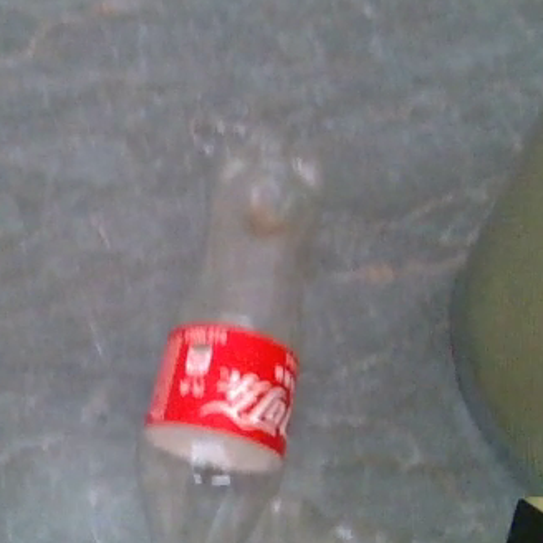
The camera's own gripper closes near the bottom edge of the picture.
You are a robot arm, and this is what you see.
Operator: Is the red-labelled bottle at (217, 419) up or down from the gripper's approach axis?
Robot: down
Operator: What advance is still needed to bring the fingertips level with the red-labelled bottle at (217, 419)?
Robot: 14.2 centimetres
